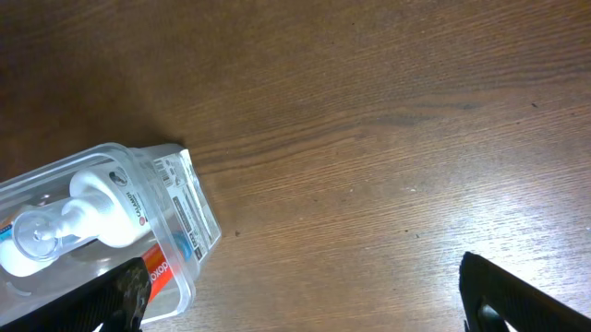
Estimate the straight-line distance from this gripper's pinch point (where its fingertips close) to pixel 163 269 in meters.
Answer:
0.158

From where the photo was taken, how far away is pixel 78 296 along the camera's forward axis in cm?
6.6

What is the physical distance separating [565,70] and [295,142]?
228mm

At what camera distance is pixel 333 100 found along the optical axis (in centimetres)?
26.7

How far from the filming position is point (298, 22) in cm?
25.8

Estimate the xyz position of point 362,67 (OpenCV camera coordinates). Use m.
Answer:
(0.060, -0.084, 0.258)

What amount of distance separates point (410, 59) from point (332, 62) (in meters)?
0.065

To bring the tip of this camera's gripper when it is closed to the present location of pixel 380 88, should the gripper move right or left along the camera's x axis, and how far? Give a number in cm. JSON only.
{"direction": "right", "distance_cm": 7.7}

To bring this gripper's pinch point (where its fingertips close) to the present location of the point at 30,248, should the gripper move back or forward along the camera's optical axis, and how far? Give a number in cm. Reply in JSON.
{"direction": "forward", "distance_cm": 6.8}

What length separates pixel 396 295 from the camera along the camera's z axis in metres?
0.297

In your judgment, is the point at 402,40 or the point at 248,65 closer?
the point at 402,40

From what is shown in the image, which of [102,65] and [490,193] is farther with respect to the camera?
[102,65]

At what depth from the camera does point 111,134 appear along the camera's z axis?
30.1 centimetres

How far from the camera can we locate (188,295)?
0.208 meters

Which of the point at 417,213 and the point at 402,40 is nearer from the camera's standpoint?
the point at 402,40

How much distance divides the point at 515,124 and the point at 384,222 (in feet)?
0.456

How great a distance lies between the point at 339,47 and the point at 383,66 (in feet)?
0.136

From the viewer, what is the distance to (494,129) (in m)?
0.255

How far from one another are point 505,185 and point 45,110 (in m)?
0.451

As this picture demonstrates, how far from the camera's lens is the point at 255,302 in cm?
31.9

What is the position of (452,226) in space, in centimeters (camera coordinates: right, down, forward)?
(14.7, 5.7, 27.6)

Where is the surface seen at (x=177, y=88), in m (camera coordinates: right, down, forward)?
(-0.109, -0.072, 0.283)

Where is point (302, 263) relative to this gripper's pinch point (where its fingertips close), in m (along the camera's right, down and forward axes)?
(0.010, 0.065, 0.208)

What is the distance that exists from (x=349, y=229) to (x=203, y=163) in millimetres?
156

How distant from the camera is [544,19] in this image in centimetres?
23.4
